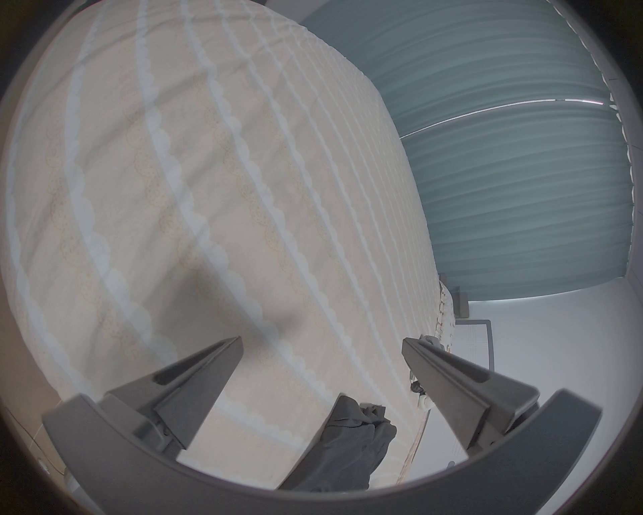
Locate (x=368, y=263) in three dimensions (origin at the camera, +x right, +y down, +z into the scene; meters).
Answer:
(0.091, 0.011, 0.324)

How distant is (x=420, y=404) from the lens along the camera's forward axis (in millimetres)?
616

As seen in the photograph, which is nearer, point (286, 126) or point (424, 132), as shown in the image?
point (286, 126)

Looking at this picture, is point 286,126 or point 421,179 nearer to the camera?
point 286,126

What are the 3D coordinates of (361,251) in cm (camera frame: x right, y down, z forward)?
(7.3, -1.2, 30.9)

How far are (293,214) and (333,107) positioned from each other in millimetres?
311

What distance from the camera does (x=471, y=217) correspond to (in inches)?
45.23

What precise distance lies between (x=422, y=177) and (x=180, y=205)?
63.17 inches

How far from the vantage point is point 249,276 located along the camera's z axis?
152 mm

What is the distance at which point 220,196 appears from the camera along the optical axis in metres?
0.137

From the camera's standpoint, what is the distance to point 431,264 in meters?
1.030

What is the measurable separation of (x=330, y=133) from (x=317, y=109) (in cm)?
5.2

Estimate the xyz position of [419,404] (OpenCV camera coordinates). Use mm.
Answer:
(482, 718, 623)

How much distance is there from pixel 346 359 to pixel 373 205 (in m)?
0.315

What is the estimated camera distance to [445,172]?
1.115 metres

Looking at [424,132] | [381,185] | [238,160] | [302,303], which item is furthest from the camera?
[424,132]

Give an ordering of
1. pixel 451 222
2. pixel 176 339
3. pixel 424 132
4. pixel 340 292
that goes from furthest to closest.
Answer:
pixel 451 222 > pixel 424 132 > pixel 340 292 > pixel 176 339

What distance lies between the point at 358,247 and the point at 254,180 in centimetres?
20.3

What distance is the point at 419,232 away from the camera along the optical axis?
80.0 centimetres

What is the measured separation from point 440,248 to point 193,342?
1811 millimetres

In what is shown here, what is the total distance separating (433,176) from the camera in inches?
46.62

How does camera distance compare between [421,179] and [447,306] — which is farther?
[421,179]

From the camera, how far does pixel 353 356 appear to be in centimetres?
25.8
